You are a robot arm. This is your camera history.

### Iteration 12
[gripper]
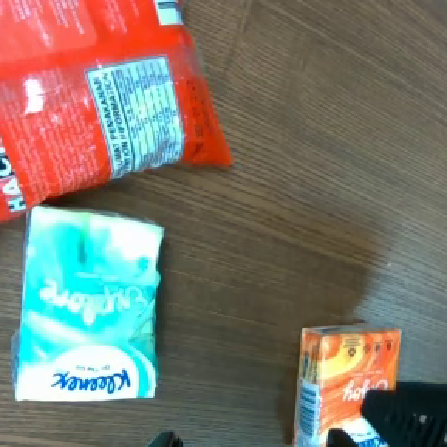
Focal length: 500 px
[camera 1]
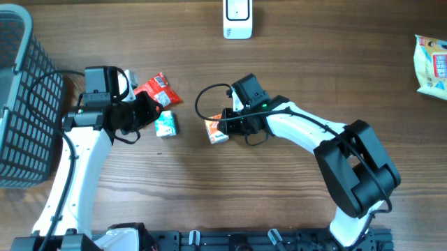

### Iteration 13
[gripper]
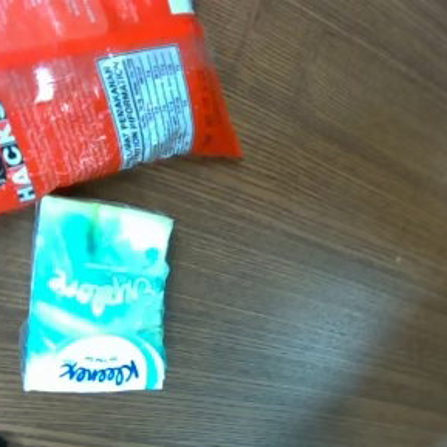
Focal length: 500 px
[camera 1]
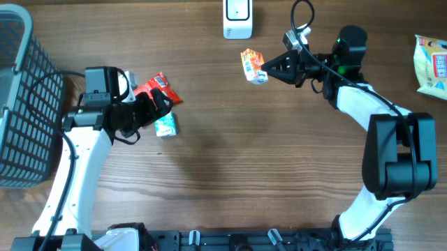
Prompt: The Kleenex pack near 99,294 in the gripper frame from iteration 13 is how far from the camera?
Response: around 18.8 centimeters

